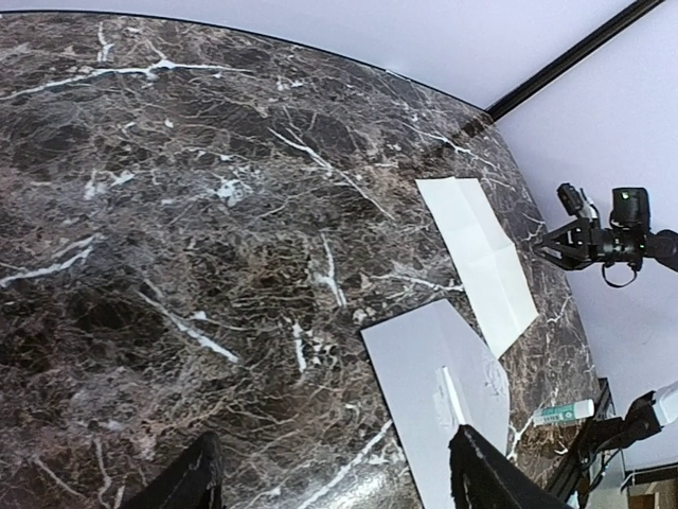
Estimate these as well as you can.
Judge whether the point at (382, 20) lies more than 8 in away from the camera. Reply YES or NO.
YES.

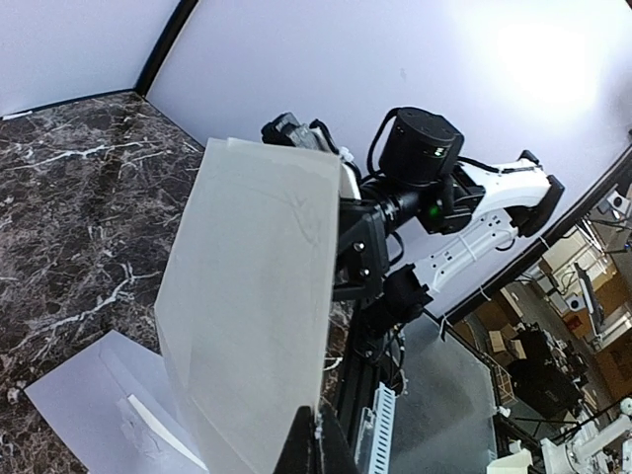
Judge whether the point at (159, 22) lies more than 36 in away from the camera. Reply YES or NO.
NO.

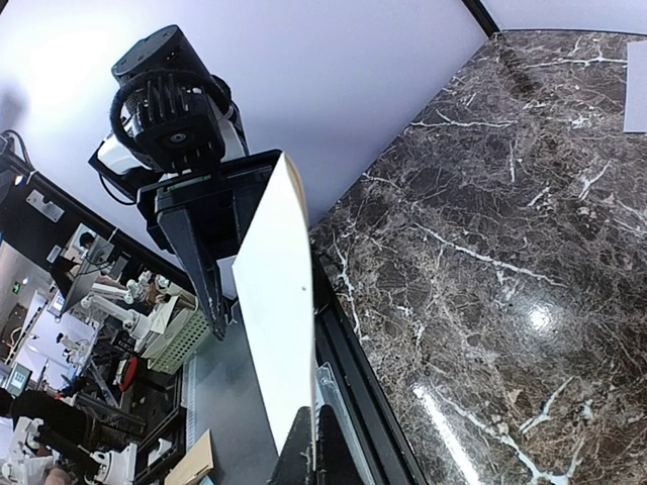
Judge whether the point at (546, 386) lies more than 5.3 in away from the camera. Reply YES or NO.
YES.

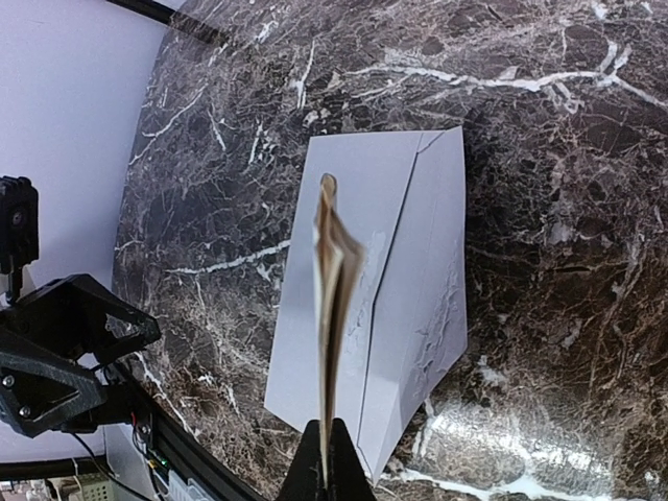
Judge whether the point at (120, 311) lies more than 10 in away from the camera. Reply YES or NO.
NO.

